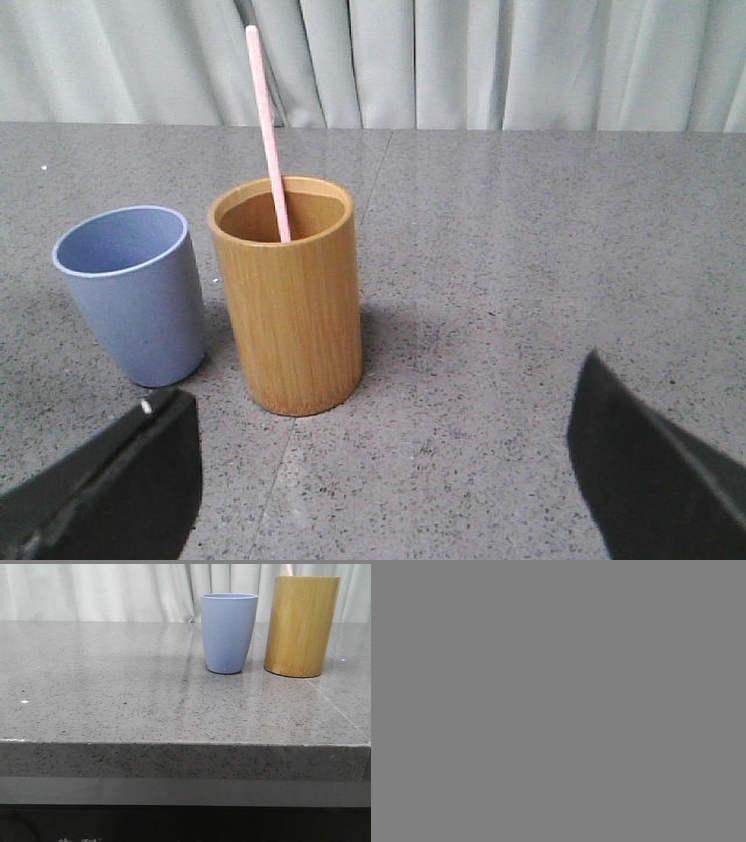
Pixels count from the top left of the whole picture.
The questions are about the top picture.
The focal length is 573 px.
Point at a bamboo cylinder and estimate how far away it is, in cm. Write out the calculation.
Position in the image: (294, 295)
Edge pixels: (227, 301), (358, 290)
Size in pixels = sqrt((358 - 227)^2 + (301 - 290)^2) = 131 px
Real size: about 7.6 cm
Depth = focal length * real size / size in pixels = 573 * 7.6 / 131 = 33.2 cm
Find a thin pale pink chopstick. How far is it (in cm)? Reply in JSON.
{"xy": [266, 133], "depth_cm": 34.1}
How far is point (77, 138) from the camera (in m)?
0.770
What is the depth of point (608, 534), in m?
0.100
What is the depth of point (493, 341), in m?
0.415
